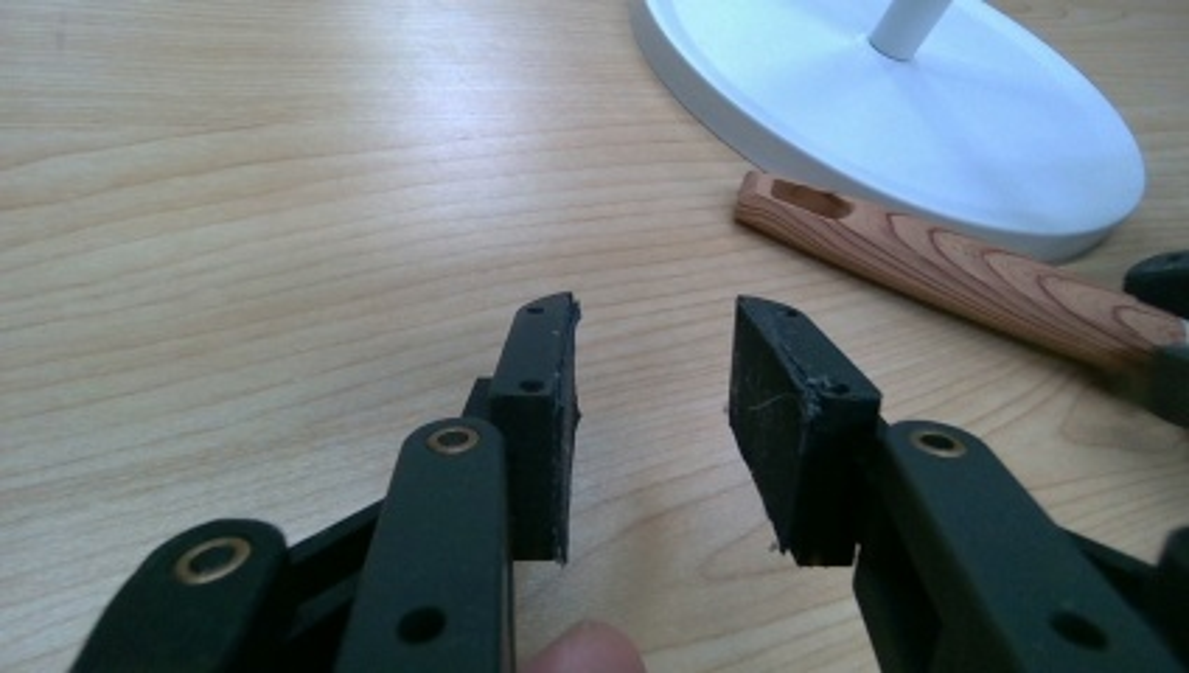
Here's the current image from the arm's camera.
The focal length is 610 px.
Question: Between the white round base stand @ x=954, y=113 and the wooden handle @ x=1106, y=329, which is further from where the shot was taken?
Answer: The white round base stand

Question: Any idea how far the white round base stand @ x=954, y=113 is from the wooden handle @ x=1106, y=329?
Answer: 108 millimeters

